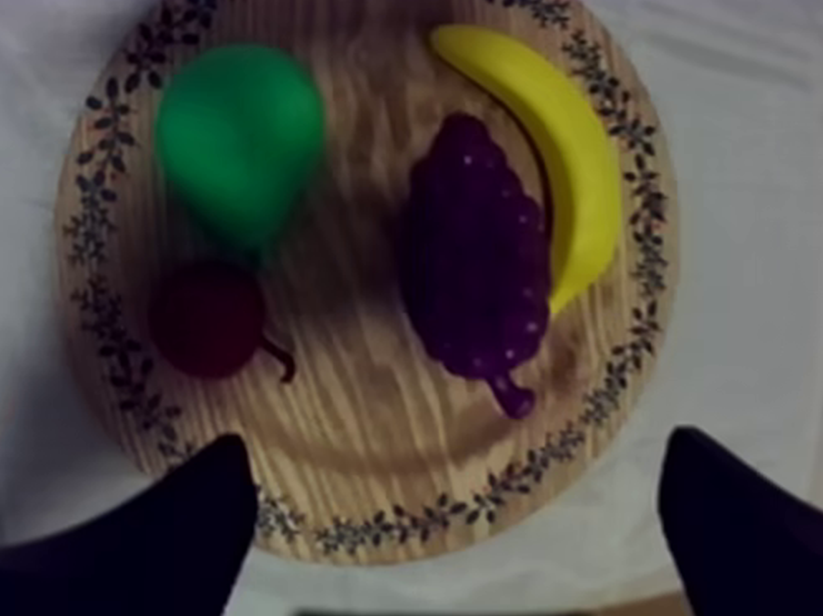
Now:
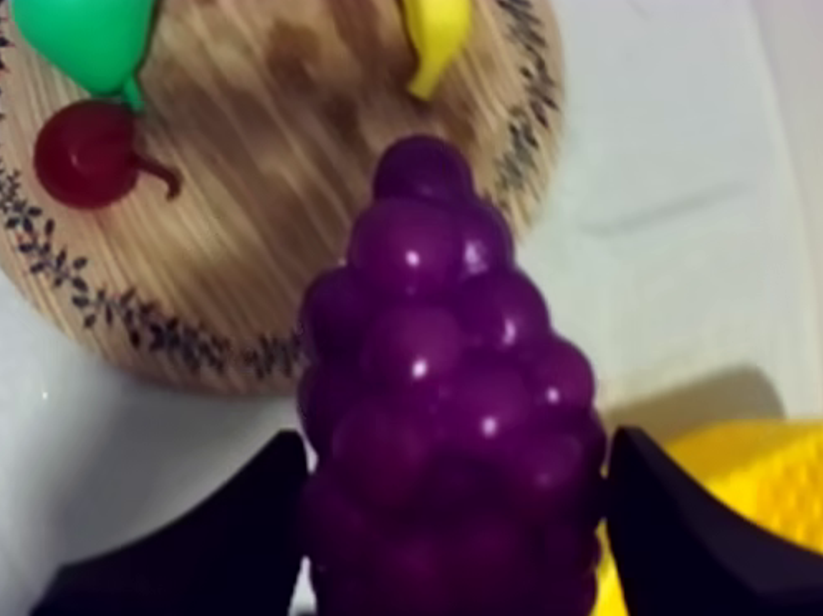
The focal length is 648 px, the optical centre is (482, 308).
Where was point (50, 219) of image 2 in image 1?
[149, 359]
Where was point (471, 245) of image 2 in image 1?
moved
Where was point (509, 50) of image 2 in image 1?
[629, 288]
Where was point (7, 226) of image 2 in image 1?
[100, 351]
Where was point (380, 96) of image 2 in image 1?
hidden
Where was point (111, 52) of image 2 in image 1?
[260, 220]
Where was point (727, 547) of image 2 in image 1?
on the gripper
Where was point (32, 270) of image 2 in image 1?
[120, 404]
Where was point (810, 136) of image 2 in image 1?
out of view
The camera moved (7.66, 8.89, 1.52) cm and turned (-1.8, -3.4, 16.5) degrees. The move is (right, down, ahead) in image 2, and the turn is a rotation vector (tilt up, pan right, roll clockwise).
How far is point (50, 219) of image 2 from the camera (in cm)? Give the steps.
Match in image 1: (149, 359)
Lens distortion: too large to triangulate
Depth ≈ 23.6 cm
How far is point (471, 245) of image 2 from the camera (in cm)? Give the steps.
Match in image 1: it moved, so can't triangulate
Depth ≈ 11.3 cm
